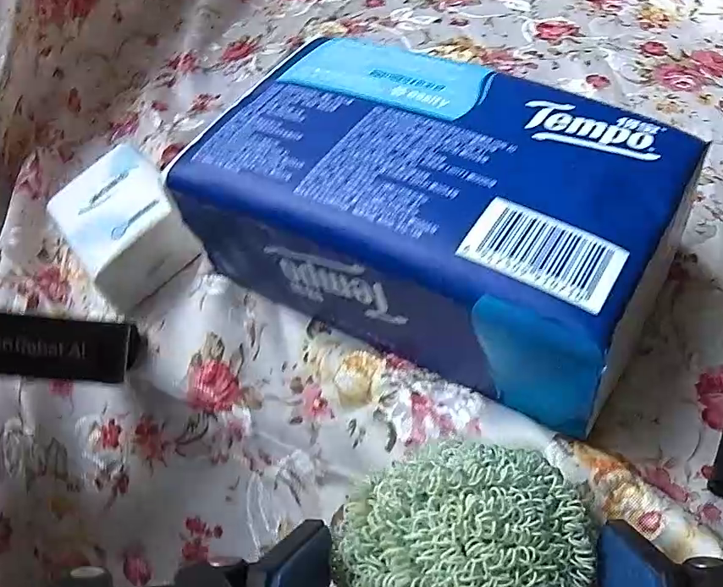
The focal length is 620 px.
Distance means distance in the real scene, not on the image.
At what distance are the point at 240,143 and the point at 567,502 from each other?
14.6 centimetres

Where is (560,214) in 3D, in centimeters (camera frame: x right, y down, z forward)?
(4.9, -2.1, 15.4)

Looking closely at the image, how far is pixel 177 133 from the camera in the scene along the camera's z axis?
302mm

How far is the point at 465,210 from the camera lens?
0.527 feet

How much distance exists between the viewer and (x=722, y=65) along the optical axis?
27.8 centimetres

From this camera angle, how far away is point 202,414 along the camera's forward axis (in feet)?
0.68

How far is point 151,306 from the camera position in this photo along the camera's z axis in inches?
9.47

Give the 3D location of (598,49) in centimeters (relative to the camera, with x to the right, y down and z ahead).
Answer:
(11.7, -13.1, 29.6)

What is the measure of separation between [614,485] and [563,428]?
0.02 m

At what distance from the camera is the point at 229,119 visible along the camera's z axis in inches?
8.20

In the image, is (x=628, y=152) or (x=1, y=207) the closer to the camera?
(x=628, y=152)

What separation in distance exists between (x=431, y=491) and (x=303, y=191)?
0.09 m

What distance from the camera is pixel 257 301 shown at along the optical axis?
0.23m

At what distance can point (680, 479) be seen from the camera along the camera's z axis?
16.2 cm

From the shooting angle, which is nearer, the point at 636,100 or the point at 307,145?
the point at 307,145

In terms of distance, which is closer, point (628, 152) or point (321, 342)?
point (628, 152)

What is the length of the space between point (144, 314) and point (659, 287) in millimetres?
187

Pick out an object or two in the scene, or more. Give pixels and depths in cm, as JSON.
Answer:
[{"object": "green curly ball", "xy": [466, 557], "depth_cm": 10.9}]
